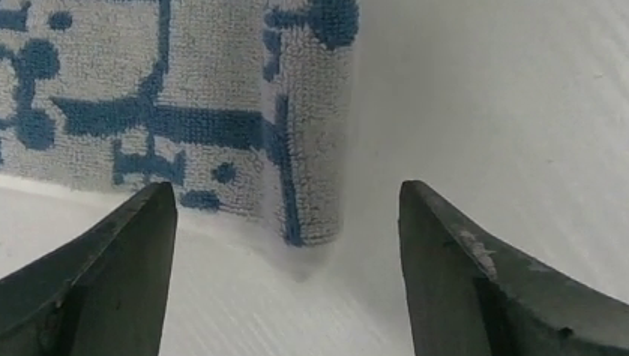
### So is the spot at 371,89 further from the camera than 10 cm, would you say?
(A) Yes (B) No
(A)

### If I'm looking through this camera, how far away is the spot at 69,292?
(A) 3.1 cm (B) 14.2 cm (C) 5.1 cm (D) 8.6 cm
(D)

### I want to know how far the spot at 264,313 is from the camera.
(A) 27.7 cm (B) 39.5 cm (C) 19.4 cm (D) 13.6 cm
(C)

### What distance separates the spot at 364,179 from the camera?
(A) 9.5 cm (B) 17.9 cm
(B)

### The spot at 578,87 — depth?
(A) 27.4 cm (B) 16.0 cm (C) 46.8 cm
(B)

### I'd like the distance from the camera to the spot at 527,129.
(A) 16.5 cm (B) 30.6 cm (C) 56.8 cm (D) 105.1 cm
(A)

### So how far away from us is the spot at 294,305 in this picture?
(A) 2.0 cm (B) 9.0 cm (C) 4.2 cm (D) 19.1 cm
(D)

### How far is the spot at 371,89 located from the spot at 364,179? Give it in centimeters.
2.5 cm

